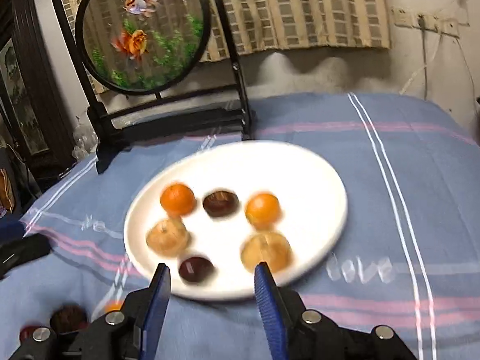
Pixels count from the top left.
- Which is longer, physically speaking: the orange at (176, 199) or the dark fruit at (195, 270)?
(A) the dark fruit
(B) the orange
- (B) the orange
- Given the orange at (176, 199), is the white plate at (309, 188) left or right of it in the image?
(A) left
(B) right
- (B) right
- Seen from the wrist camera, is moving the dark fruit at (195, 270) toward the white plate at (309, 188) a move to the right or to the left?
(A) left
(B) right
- (B) right
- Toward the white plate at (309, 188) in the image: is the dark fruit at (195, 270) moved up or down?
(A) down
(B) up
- (B) up
